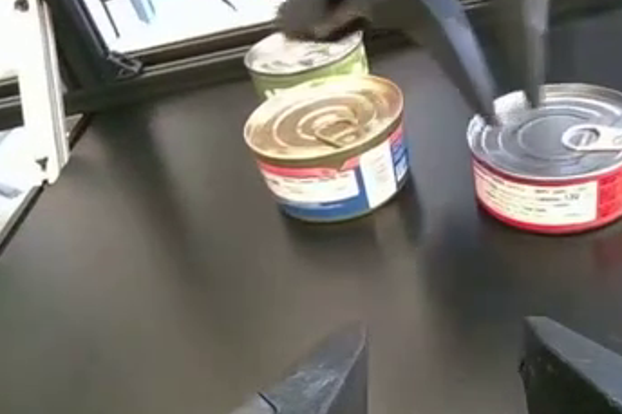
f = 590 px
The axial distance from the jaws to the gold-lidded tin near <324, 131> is 8.1 in.
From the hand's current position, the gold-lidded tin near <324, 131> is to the left.
